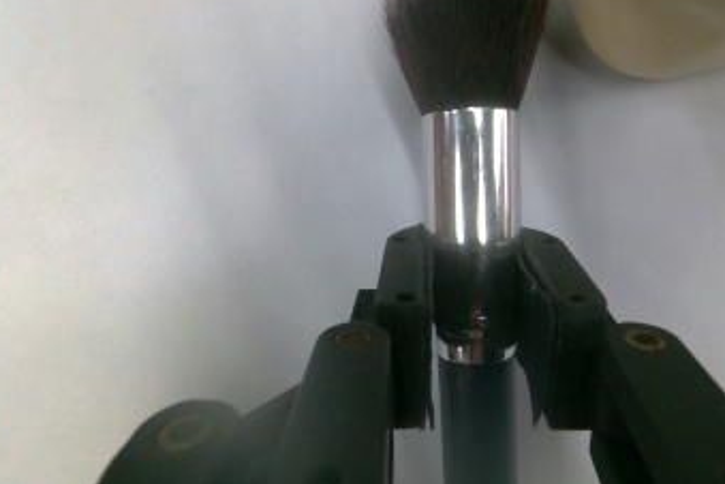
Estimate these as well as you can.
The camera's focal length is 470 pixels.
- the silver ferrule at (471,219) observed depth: 8 centimetres.
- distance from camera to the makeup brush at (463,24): 8 centimetres.
